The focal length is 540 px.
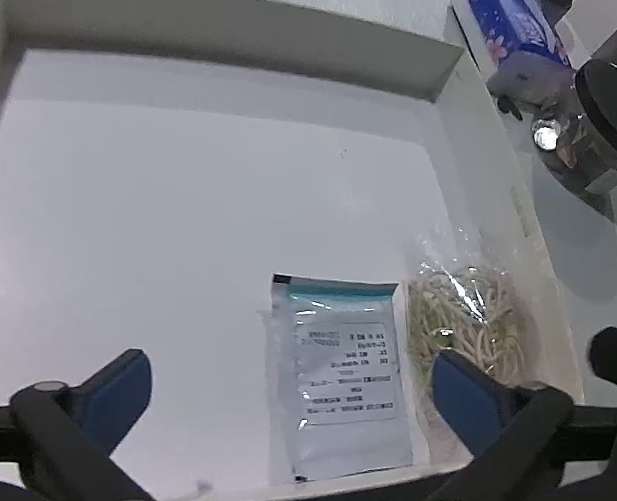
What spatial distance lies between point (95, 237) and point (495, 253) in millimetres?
237

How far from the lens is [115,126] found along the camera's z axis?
0.28m

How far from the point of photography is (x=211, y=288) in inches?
10.35

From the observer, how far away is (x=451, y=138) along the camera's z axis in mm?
375

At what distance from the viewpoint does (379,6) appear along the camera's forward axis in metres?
0.43

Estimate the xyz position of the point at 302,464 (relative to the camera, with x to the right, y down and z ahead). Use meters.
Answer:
(-0.002, 0.100, 0.237)

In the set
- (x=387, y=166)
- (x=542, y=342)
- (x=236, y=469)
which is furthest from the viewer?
(x=387, y=166)

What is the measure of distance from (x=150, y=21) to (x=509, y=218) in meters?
0.26

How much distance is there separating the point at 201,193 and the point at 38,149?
0.10 meters

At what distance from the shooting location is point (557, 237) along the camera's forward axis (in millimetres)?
384

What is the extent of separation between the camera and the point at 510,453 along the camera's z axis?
0.08m

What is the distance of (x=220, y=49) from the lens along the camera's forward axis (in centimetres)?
33.0

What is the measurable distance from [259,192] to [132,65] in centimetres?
11.6

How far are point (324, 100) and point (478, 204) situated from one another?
0.12m

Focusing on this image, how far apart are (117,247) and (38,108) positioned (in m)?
0.10

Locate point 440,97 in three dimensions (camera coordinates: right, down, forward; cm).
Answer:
(10.1, -11.6, 38.8)

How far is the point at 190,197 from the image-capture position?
28.1 cm

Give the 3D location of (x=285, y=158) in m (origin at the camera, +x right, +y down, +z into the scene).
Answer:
(-0.014, -0.054, 0.316)

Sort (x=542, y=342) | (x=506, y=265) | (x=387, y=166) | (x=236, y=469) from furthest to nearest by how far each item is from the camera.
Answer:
(x=387, y=166)
(x=506, y=265)
(x=542, y=342)
(x=236, y=469)

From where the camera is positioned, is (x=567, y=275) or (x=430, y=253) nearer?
(x=430, y=253)

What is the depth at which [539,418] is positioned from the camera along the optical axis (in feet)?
0.28

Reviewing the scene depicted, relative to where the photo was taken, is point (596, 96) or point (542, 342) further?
point (596, 96)

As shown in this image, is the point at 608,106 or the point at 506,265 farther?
the point at 608,106
